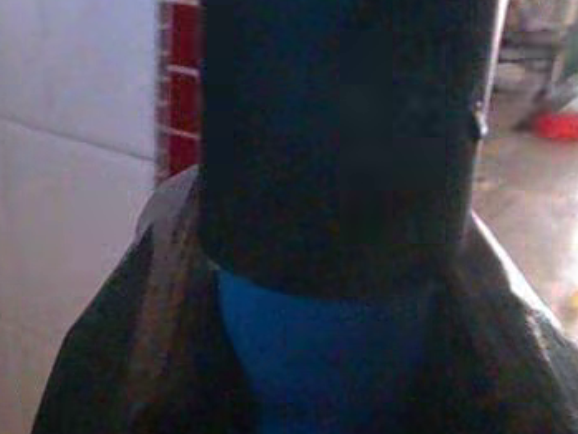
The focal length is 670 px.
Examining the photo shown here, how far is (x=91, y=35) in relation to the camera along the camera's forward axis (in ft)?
1.71

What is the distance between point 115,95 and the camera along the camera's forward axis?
53.3 centimetres

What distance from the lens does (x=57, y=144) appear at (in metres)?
0.59

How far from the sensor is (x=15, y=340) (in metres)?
0.72

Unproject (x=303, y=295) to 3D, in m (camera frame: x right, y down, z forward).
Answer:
(0.001, 0.007, 0.060)

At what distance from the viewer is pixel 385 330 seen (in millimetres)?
64

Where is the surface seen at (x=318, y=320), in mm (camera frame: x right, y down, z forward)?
(3, 9, 61)

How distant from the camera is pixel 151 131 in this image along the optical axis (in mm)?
531

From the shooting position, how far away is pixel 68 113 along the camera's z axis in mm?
566

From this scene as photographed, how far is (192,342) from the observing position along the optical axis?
0.208 feet

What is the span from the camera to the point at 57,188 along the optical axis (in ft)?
1.99
